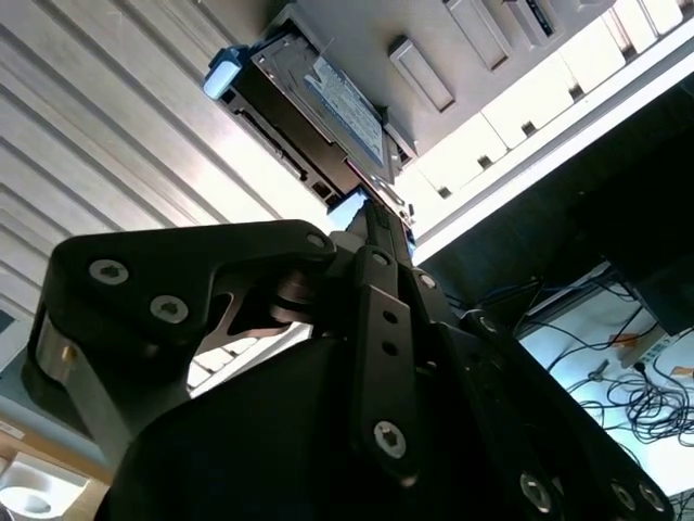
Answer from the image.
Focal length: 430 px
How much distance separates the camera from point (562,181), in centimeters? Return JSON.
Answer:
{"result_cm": 116.6}
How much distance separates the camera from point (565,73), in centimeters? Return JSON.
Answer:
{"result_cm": 30.4}
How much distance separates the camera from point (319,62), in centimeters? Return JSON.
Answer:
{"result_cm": 25.4}
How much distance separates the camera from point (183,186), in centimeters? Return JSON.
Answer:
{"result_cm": 36.0}
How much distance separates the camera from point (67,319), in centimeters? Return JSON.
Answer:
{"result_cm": 7.3}
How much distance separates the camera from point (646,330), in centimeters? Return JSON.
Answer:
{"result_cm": 129.7}
